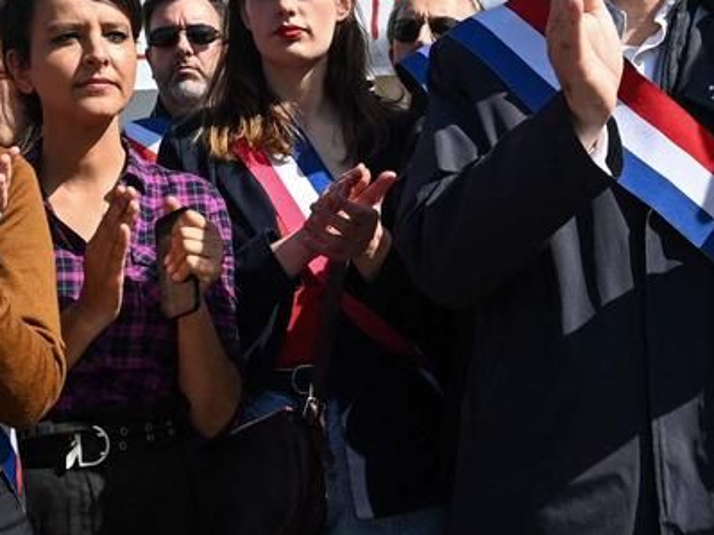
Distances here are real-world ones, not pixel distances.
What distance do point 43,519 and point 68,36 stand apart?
1013mm

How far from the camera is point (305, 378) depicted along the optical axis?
3.62 meters

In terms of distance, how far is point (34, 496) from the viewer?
3198 millimetres

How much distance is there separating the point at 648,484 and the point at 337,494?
111 cm

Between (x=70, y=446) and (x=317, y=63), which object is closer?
(x=70, y=446)

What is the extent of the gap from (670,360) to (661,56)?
577mm

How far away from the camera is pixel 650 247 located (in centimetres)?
273

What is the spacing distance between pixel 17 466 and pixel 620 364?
1.15m

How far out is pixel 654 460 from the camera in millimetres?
2600

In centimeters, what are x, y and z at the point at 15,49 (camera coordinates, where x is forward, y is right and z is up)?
(359, -74, 47)

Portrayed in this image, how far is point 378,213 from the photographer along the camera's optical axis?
3.25m

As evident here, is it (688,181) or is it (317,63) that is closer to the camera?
(688,181)

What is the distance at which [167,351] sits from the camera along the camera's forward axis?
130 inches

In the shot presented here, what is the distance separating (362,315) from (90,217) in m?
0.63

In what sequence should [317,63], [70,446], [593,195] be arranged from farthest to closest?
[317,63], [70,446], [593,195]

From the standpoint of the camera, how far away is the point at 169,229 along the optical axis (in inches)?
126

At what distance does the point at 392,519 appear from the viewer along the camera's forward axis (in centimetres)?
353

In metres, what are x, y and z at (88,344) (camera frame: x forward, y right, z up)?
(3.19, -0.51, -0.15)

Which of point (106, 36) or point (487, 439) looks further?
point (106, 36)

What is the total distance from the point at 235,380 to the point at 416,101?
1.16m

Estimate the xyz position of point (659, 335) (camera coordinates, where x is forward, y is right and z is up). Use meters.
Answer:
(2.66, 0.48, -0.11)

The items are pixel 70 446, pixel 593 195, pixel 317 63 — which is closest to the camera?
pixel 593 195

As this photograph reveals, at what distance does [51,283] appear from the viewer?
3.01 metres
